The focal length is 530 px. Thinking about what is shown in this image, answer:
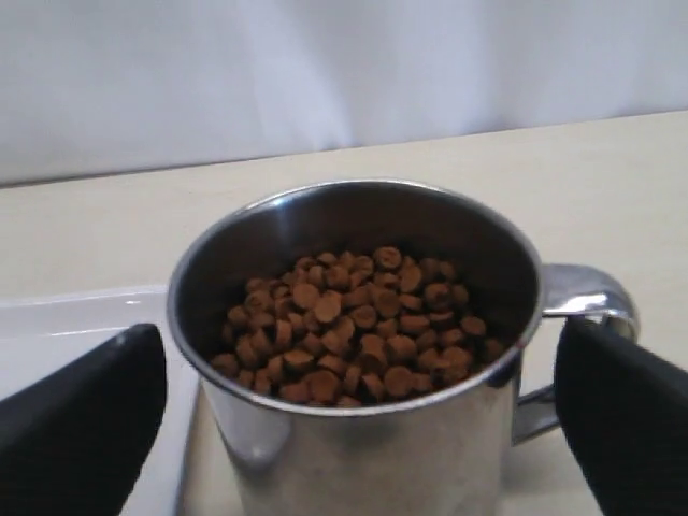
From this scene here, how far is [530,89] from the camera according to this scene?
0.382 metres

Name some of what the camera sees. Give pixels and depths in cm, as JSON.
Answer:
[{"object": "shiny steel mug", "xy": [366, 473], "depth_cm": 10.2}]

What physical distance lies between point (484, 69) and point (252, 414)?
0.329 meters

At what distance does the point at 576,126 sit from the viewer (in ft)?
1.300

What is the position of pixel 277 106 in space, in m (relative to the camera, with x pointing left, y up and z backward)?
(0.045, 0.091, -0.370)

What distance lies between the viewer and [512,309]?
0.123 m

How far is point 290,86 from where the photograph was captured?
363 millimetres

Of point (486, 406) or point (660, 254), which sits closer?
point (486, 406)

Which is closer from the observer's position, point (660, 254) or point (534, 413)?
point (534, 413)

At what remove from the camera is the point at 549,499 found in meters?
0.159

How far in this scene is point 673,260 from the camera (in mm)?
252

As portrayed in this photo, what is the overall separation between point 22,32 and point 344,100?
20.5cm

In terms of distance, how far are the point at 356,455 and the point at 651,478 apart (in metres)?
0.049

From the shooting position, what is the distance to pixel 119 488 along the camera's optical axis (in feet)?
0.328

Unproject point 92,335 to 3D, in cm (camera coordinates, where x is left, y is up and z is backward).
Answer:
(10.9, -4.3, -23.3)

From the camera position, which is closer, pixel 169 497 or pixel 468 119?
pixel 169 497

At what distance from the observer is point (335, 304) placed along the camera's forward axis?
0.148 m
